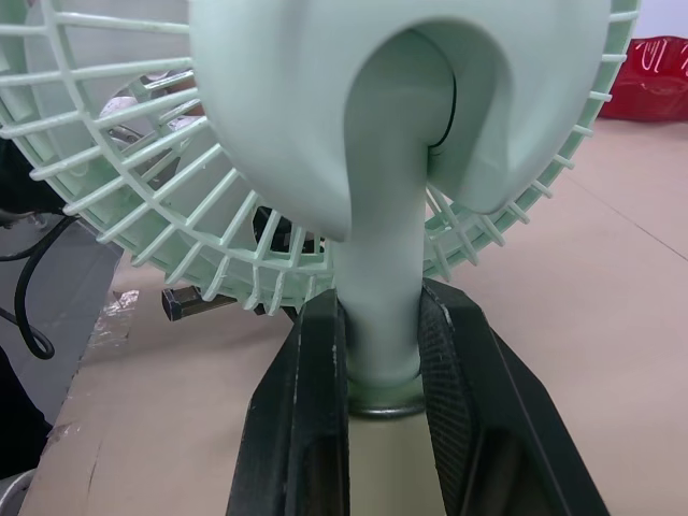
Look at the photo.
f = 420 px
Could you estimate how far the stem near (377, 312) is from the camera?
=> Approx. 0.084m
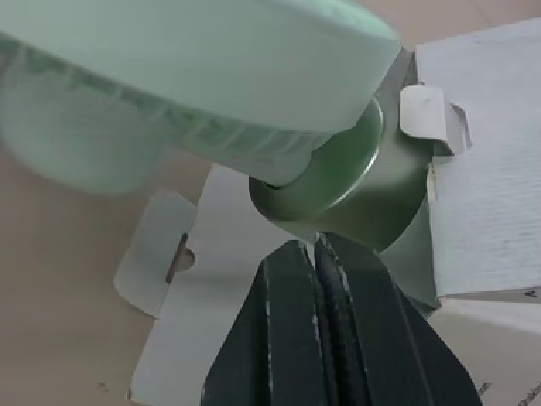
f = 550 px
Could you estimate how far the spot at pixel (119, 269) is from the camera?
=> Approx. 0.273m
